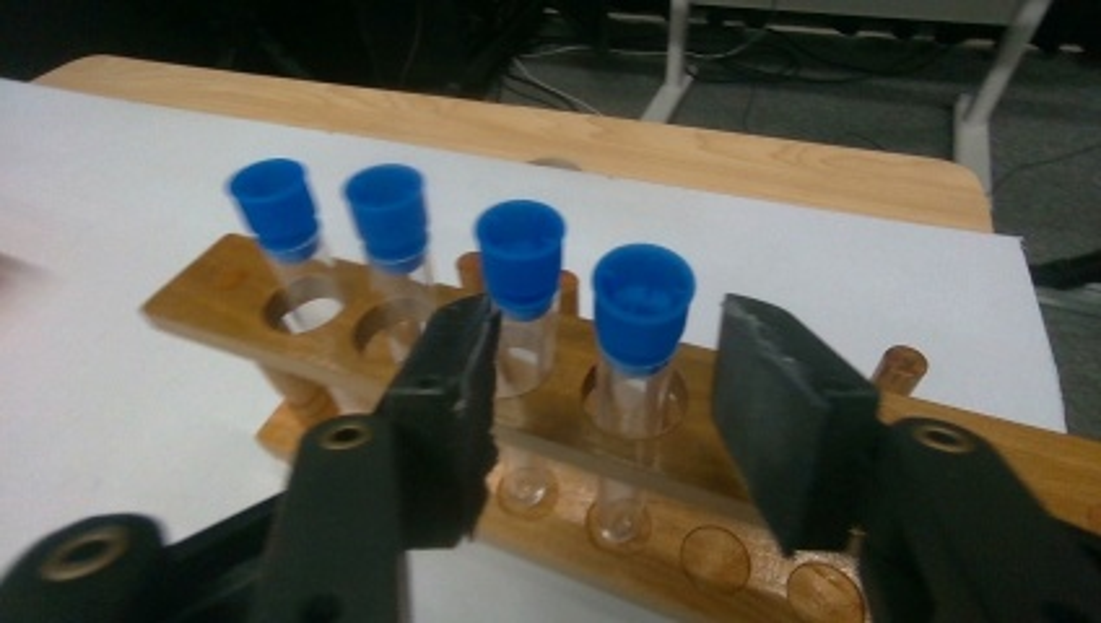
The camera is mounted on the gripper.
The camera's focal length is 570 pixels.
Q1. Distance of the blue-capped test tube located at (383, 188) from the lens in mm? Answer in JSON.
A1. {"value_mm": 116}

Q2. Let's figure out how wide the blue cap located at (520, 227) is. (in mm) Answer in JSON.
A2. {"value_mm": 14}

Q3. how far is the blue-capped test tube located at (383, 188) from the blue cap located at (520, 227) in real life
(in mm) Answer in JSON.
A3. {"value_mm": 34}

